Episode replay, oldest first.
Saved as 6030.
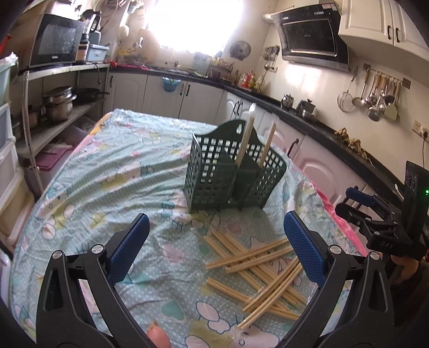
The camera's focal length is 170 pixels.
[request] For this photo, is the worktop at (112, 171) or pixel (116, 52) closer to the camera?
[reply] The worktop at (112, 171)
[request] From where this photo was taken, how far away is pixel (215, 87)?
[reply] 160.1 centimeters
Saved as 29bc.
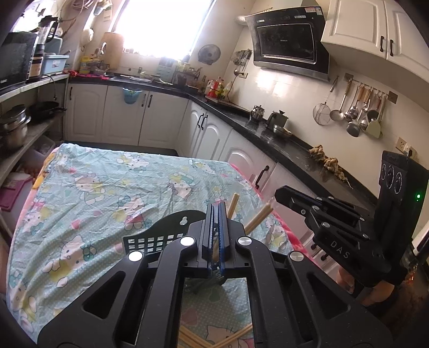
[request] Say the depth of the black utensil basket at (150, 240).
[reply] 20.7 centimeters
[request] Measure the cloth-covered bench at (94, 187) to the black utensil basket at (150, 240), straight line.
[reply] 28.4 centimeters
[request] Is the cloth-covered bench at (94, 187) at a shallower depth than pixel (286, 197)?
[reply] No
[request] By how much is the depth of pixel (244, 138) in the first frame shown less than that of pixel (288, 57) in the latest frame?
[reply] 80.3 centimeters
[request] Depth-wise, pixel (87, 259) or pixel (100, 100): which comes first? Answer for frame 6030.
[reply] Pixel (87, 259)
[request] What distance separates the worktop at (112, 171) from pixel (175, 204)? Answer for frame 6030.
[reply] 15.6 centimeters
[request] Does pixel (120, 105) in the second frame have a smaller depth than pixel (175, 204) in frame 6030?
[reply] No
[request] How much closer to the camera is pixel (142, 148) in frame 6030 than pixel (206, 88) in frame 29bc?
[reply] 141.4 centimeters
